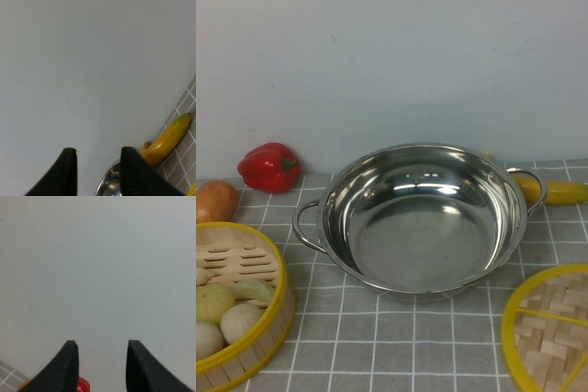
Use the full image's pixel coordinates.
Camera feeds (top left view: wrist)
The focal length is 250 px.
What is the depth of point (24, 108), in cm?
60.6
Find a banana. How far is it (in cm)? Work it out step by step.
Pixel: (165, 143)
Edges: (163, 131), (175, 147)
Size in the image = √((175 - 163)² + (147 - 131)²) = 20 px
Real size ≈ 3.8 cm
Distance from the camera = focal length · real size / size in the image = 250 · 3.8 / 20 = 47.5 cm
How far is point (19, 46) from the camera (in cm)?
54.7
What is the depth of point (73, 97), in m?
0.594
